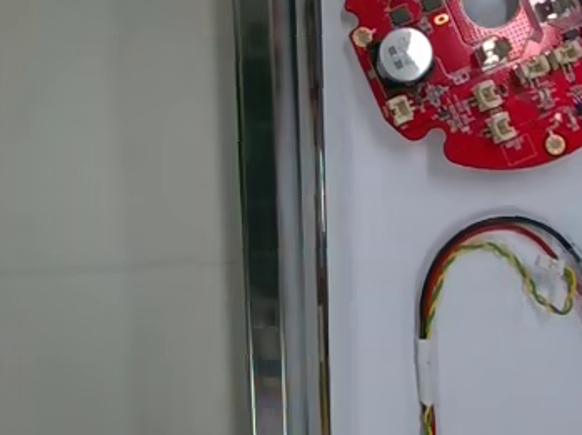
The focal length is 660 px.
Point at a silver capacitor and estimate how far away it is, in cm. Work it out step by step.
Location: (402, 54)
Endpoints: (405, 27), (405, 84)
Span in pixels = 84 - 27 = 57 px
Actual span: about 1.7 cm
Depth = focal length * actual span / span in pixels = 660 * 1.7 / 57 = 19.7 cm
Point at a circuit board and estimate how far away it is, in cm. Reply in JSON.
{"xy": [557, 65], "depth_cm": 20.3}
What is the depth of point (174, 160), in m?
0.219
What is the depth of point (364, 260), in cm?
22.3
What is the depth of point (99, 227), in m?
0.221
